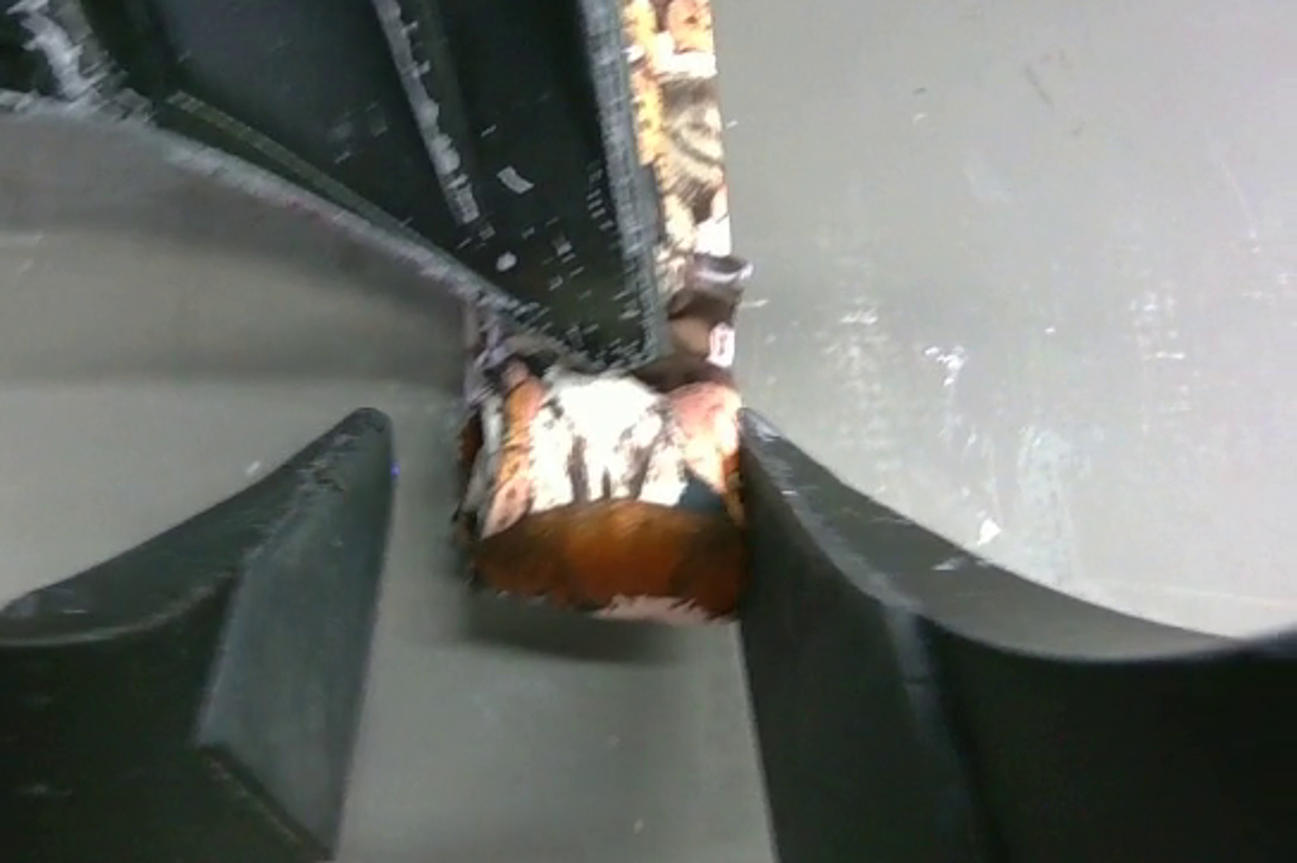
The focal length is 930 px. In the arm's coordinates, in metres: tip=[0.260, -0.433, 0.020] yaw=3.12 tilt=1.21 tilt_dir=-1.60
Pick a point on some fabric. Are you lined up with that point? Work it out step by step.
Fabric: at (599, 504)
Going straight down, the gripper lands at: (552, 433)
Error right in the picture ≈ 0.006 m
Error up in the picture ≈ -0.015 m
Picture right, in the arm's axes = (cos(yaw), sin(yaw)) = (cos(3.12), sin(3.12)) = (-1.000, 0.022)
Picture up, in the arm's axes = (-sin(yaw), cos(yaw)) = (-0.022, -1.000)
Move = error right × picture right + error up × picture up = 0.006 × (-1.000, 0.022) + (-0.015) × (-0.022, -1.000) = (-0.006, 0.015) m
Goal = tip + move = (0.260, -0.433) + (-0.006, 0.015) = (0.254, -0.418) m
Length of the move = √((-0.006)² + 0.015²) = 0.016 m
Lined up (within 0.02 m)? 0.016 < 0.02, so yes
